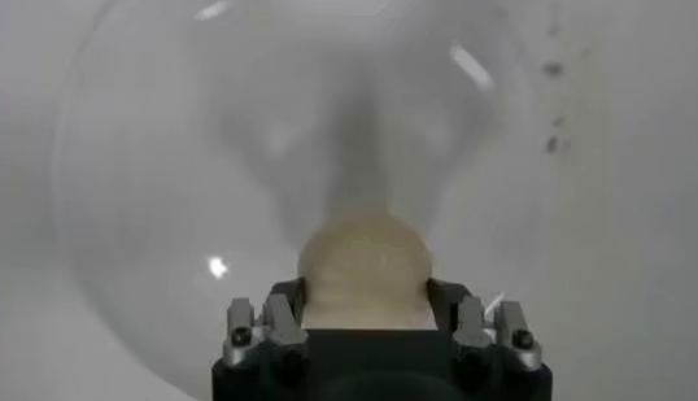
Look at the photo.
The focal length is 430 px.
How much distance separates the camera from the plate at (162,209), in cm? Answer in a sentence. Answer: Seen from the camera, the plate at (162,209) lies at a depth of 26.7 centimetres.
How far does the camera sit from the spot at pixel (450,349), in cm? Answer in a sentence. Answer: The spot at pixel (450,349) is at a depth of 15.4 centimetres.
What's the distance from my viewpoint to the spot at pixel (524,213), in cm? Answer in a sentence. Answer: From the viewpoint of this photo, the spot at pixel (524,213) is 29.8 centimetres away.
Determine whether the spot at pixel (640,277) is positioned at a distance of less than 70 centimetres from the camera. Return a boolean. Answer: true
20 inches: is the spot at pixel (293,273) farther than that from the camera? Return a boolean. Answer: false
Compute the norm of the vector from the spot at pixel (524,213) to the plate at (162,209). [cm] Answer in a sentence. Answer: The 3D distance between the spot at pixel (524,213) and the plate at (162,209) comes to 24.3 centimetres.
